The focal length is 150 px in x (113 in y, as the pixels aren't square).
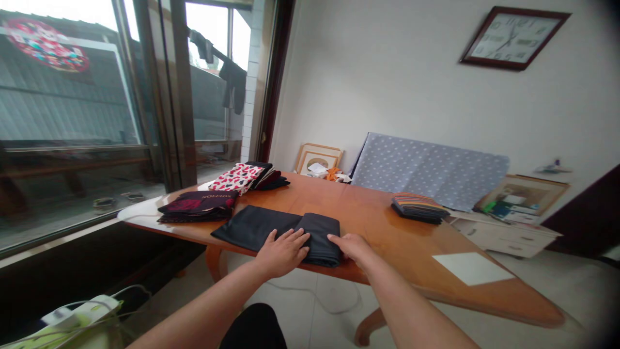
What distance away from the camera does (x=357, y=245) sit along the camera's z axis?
347 millimetres

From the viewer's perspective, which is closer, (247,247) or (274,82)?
(247,247)

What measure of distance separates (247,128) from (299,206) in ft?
4.492

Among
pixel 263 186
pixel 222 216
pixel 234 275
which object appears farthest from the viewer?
pixel 263 186

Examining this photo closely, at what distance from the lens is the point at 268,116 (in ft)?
4.714

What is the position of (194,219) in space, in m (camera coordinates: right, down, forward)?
(-0.341, 0.155, 0.450)

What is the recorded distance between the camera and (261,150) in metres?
1.602

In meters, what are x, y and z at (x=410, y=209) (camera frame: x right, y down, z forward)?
(0.445, 0.184, 0.696)

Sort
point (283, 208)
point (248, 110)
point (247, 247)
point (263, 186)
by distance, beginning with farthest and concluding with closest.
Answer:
point (248, 110)
point (263, 186)
point (283, 208)
point (247, 247)

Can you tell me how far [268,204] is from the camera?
24.51 inches

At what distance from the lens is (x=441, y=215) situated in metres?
0.680

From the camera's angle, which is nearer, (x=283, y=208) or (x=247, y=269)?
(x=247, y=269)

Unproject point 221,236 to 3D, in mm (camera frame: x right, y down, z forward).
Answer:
(-234, 198, 403)

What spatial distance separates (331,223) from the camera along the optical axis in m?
0.502

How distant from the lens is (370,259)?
31.5 cm

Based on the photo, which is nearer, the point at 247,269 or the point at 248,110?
the point at 247,269

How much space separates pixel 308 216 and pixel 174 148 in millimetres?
800

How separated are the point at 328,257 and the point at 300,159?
1.563 meters

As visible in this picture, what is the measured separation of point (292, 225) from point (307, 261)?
14.7 centimetres

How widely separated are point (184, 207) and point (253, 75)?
154.1cm

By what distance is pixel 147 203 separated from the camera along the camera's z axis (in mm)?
560

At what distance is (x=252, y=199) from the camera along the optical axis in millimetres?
657

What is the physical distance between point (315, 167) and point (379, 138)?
73.2 cm
